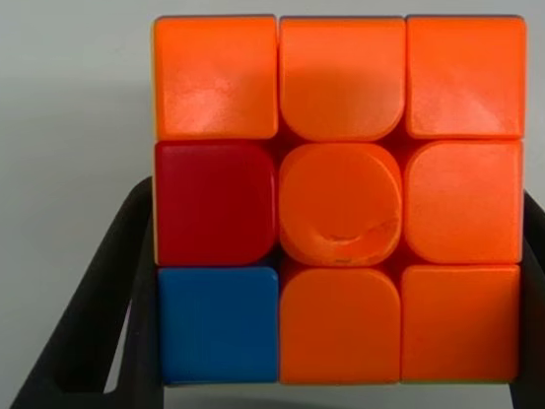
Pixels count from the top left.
Teleop here, how wide is the cube located at x=338, y=199 so I can set the jaws (inches)? Number only. -> 0.8
